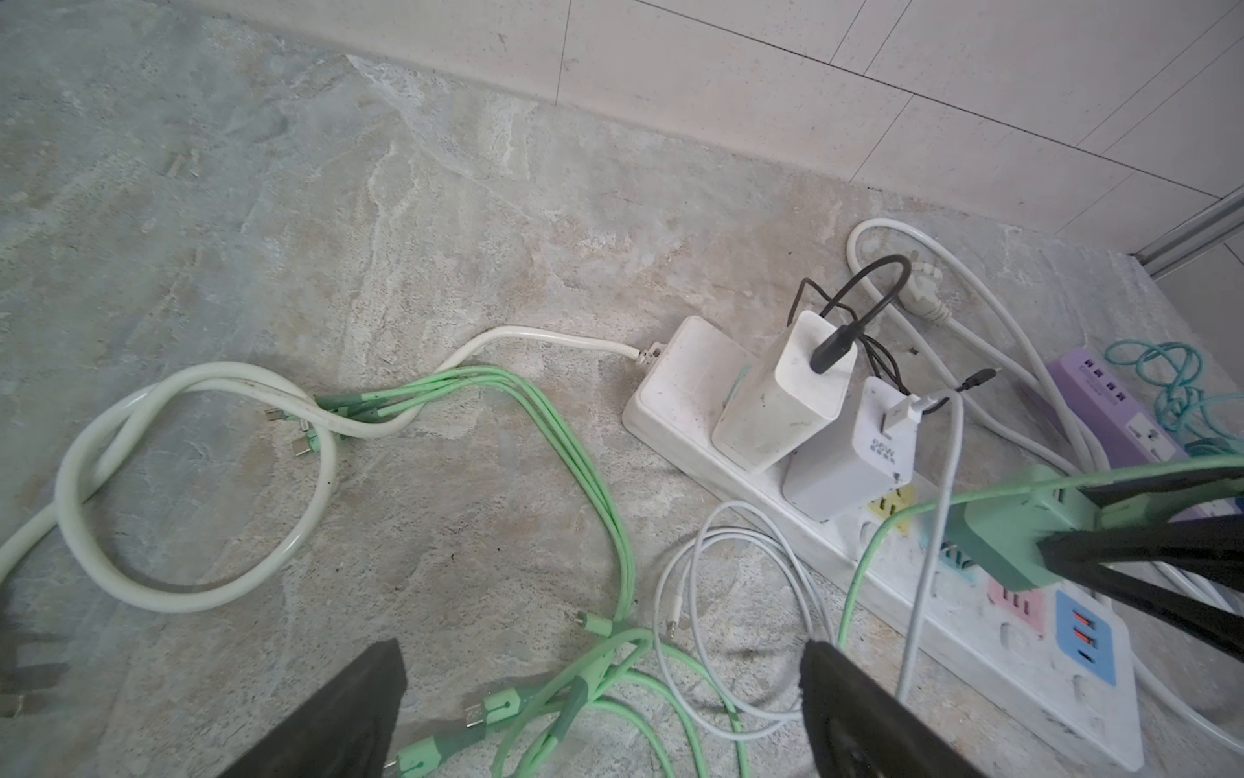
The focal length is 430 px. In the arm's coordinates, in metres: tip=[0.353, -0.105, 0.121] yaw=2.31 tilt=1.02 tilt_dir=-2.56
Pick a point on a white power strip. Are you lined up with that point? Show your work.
White power strip: at (991, 633)
Spot straight below the gripper: (532, 678)
Gap right in the picture ≈ 0.231 m
Gap up in the picture ≈ 0.016 m
Picture right, in the arm's axes = (cos(yaw), sin(yaw)) = (cos(2.31), sin(2.31)) = (-0.674, 0.739)
Picture up, in the arm's axes = (-sin(yaw), cos(yaw)) = (-0.739, -0.674)
Move = gap right * picture right + gap up * picture up = 0.231 * (-0.674, 0.739) + 0.016 * (-0.739, -0.674) = (-0.168, 0.160) m
Goal = tip + move = (0.353, -0.105) + (-0.168, 0.160) = (0.185, 0.055) m
Length of the move = sqrt((-0.168)^2 + 0.160^2) = 0.232 m
Lined up (within 0.02 m)? 0.232 >= 0.02, so no
